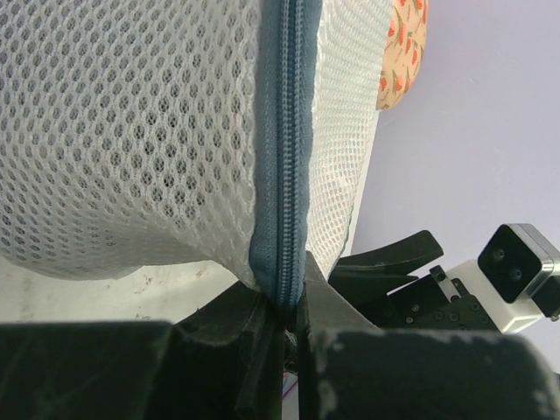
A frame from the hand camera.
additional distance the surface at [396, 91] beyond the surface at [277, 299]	47.9 cm
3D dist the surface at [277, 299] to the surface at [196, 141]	4.0 cm
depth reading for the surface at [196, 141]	8.2 cm
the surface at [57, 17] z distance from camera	9.1 cm
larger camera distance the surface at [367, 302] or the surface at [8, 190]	The surface at [367, 302]
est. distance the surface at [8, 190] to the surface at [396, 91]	56.0 cm
